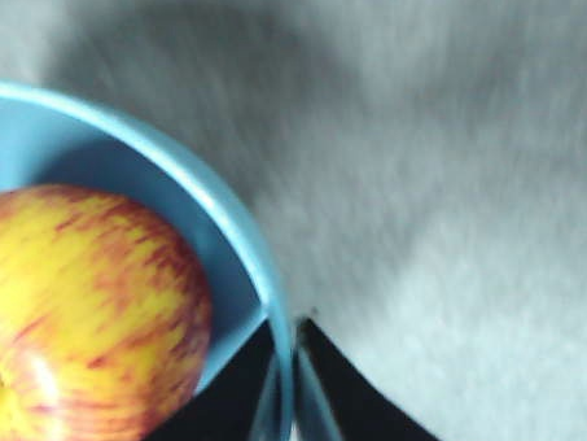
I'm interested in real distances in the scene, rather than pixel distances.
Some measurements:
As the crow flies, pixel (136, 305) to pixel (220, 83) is 7 cm.
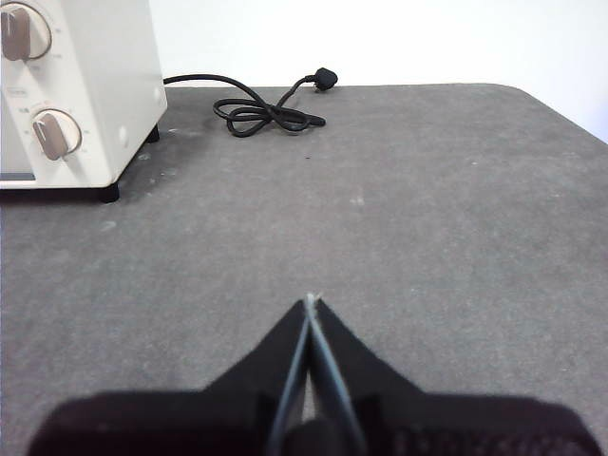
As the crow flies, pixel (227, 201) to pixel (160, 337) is 17 cm.
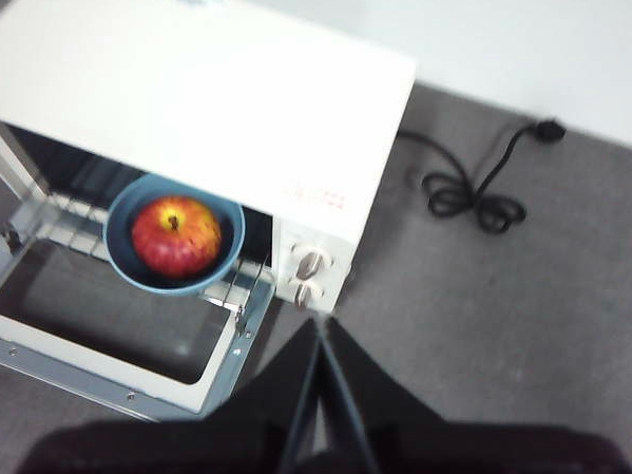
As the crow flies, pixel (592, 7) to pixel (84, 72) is 55 cm.
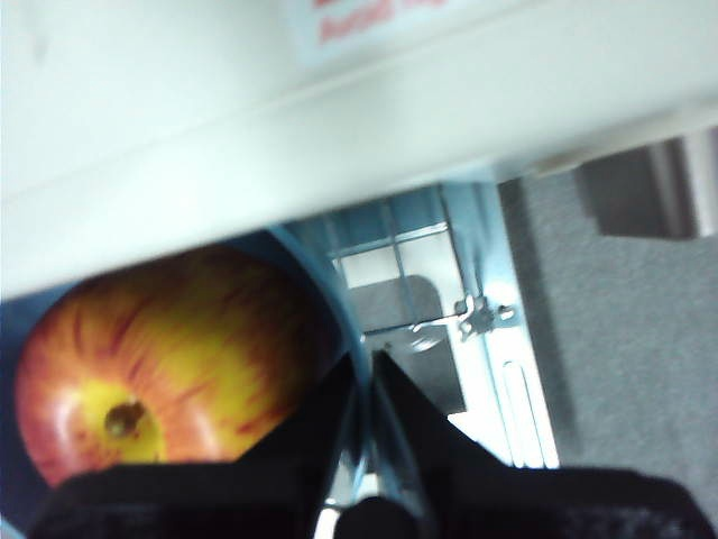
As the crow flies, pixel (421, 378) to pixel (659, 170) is 19 cm.
